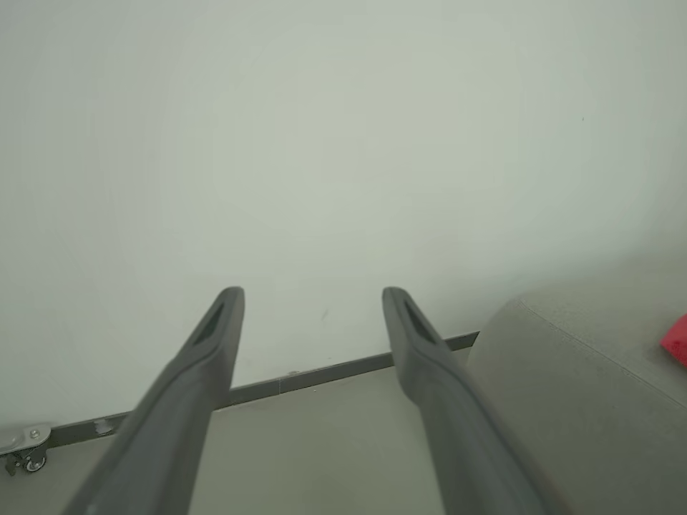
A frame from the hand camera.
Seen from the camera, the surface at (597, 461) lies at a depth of 17.9 inches.
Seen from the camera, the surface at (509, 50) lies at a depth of 27.2 inches.
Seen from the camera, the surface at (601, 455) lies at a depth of 17.7 inches.
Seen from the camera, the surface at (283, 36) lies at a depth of 21.2 inches.
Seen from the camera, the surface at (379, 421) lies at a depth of 30.3 inches.
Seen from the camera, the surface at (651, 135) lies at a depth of 37.8 inches.
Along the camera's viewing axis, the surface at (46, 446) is 23.9 inches out.
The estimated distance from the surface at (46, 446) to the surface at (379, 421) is 27.1 inches.
